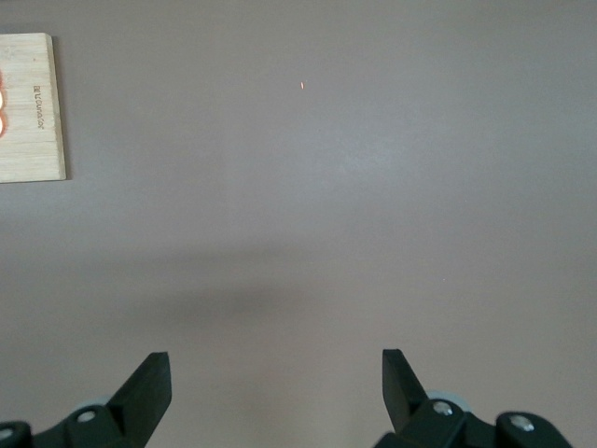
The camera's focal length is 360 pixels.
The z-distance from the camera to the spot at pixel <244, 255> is 25 in.
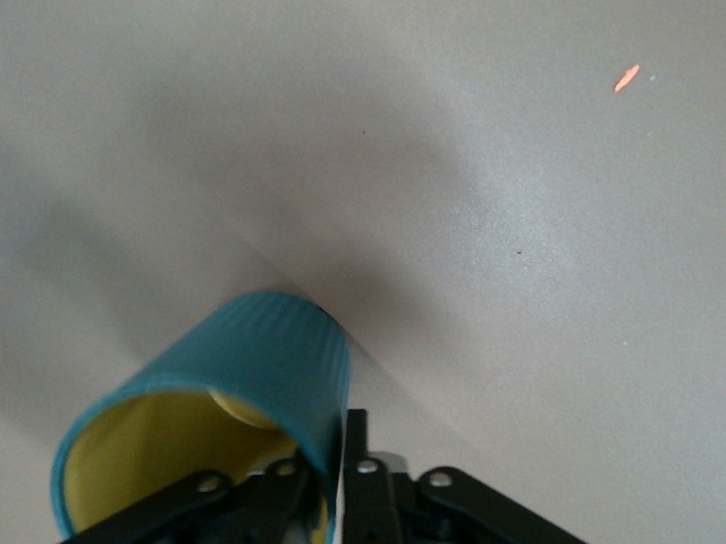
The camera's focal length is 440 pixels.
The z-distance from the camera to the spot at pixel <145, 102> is 7 in.
